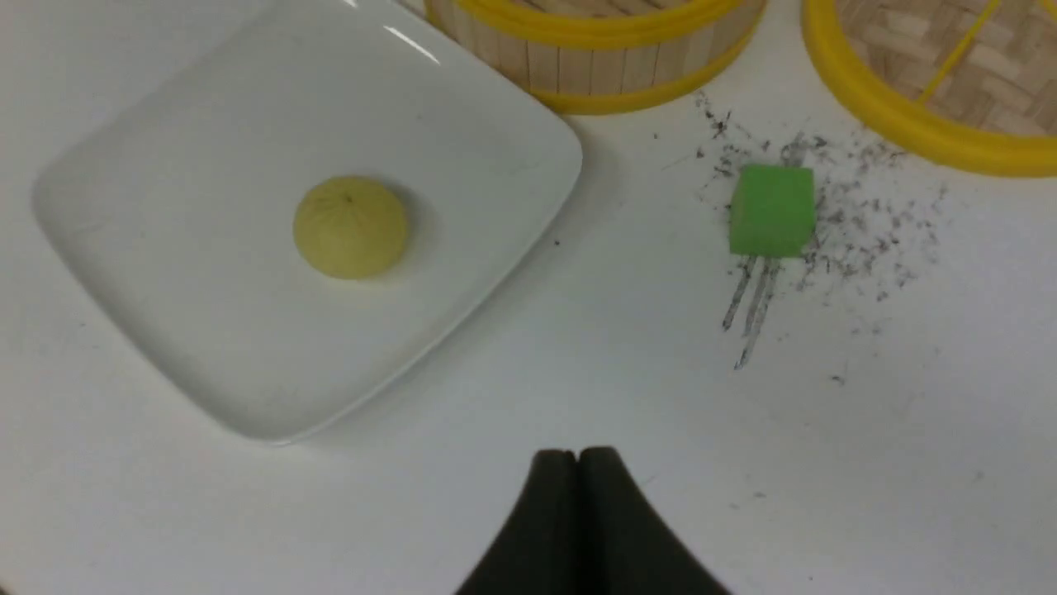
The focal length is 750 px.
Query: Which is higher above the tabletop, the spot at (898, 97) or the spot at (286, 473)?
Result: It's the spot at (898, 97).
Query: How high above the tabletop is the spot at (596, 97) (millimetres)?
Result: It's 16 mm up.
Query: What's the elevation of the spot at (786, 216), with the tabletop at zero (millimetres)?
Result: It's 33 mm up.
